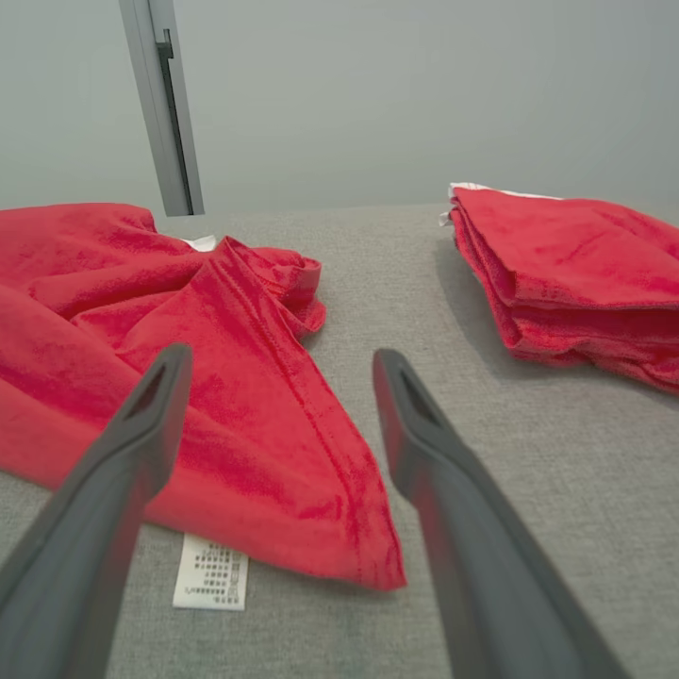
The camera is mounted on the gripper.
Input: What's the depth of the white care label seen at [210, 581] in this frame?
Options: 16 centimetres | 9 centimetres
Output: 16 centimetres
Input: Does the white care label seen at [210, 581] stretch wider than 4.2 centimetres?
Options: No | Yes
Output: No
